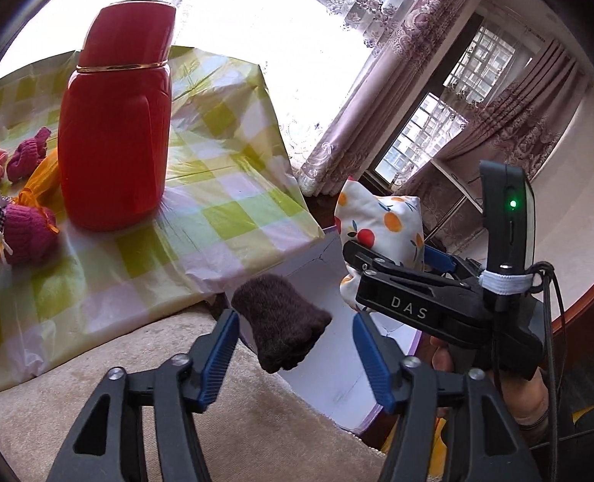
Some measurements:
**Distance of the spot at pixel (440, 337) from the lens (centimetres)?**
9.8

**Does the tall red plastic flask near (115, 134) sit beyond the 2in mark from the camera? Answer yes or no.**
yes

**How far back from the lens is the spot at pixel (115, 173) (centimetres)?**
15.6

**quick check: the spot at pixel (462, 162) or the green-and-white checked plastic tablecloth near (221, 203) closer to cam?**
green-and-white checked plastic tablecloth near (221, 203)

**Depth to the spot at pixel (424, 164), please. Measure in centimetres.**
162.7

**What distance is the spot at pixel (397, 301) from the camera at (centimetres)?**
11.3

